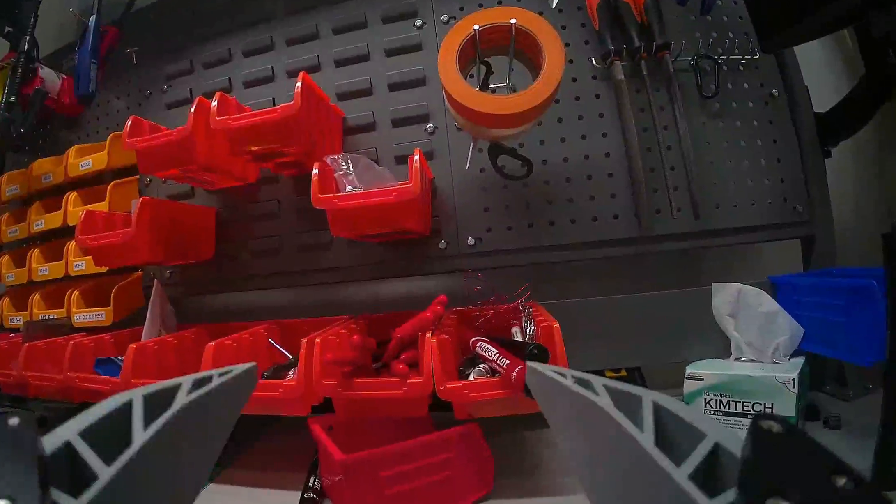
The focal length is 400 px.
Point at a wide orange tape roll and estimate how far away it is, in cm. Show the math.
Location: (488, 116)
Edges: (488, 9), (520, 132)
Size in the image = √((520 − 488)² + (132 − 9)²) = 127 px
Real size ≈ 12.2 cm
Depth = focal length × real size / size in the image = 400 × 12.2 / 127 = 38.4 cm
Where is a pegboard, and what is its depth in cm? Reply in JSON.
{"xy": [345, 11], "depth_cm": 54.4}
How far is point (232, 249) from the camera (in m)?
0.572
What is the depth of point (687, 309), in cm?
40.8
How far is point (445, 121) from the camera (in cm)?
51.0
